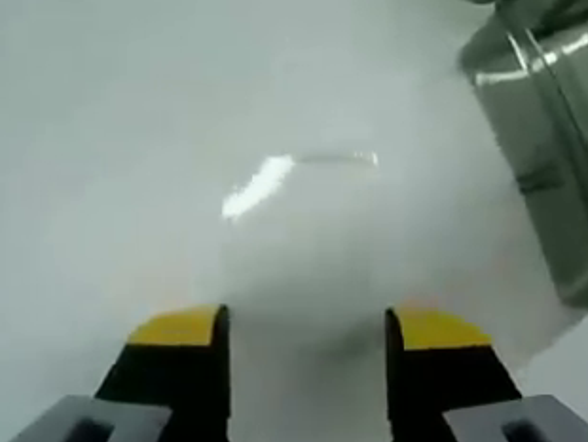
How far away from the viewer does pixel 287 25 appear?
5.40 inches

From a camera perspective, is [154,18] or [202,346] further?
[154,18]

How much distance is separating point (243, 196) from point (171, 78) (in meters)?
0.05

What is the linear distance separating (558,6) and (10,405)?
29.4 cm

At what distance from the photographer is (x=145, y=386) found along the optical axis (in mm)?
76

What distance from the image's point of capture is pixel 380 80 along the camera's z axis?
0.14 metres

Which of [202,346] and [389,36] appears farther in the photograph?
[389,36]

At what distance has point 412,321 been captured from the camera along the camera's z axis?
0.10 m

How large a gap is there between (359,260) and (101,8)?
144mm

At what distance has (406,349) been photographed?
91 millimetres

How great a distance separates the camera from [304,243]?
0.14m

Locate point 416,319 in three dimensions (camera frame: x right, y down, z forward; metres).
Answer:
(0.033, 0.028, 0.105)

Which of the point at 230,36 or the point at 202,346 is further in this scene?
the point at 230,36

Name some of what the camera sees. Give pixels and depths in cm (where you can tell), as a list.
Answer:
- white table (55, 76): 13.8 cm
- thin clear divider (302, 209)

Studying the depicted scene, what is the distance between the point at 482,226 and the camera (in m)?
0.14

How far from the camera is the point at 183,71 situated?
0.451ft

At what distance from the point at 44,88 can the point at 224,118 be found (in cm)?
8.1

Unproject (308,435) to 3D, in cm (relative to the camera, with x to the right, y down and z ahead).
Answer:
(0.5, 8.1, 13.6)
